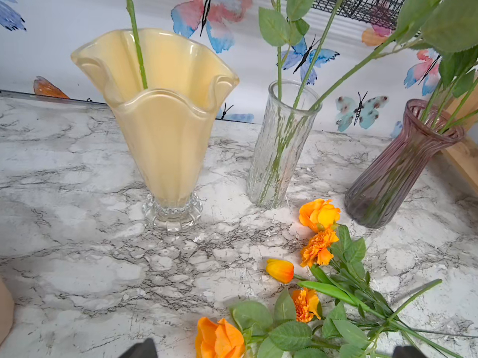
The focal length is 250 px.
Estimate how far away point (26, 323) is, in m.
0.285
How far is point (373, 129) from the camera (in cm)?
73.1
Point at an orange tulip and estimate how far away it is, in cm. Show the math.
Position in the image: (280, 268)
Opposite edges: (266, 268), (294, 273)
Span in the image = sqrt((294 - 266)^2 + (273 - 268)^2) = 28 px
Physical span ≈ 4.1 cm
Depth = focal length * physical span / span in the image = 250 * 4.1 / 28 = 36.6 cm
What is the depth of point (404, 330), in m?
0.382
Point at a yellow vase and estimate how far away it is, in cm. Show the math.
Position in the image: (165, 115)
Opposite edges: (125, 140), (231, 90)
Span in the image = sqrt((231 - 125)^2 + (140 - 90)^2) = 117 px
Physical span ≈ 11.8 cm
Depth = focal length * physical span / span in the image = 250 * 11.8 / 117 = 25.2 cm
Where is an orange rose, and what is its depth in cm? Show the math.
Position in the image: (220, 341)
Opposite edges: (195, 348), (243, 354)
Span in the image = sqrt((243 - 195)^2 + (354 - 348)^2) = 48 px
Physical span ≈ 5.4 cm
Depth = focal length * physical span / span in the image = 250 * 5.4 / 48 = 28.1 cm
